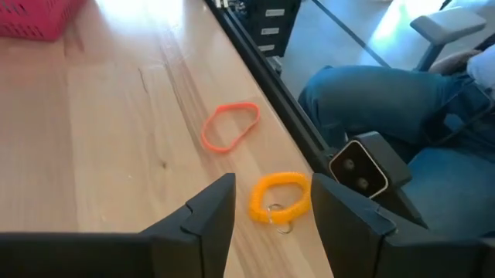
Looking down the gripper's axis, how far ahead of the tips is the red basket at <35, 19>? The red basket at <35, 19> is 17.3 cm ahead.
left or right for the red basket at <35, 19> I'm going with left.
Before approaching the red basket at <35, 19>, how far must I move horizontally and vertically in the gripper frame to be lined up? The gripper should go 22.2 cm left and 8.5 cm up.
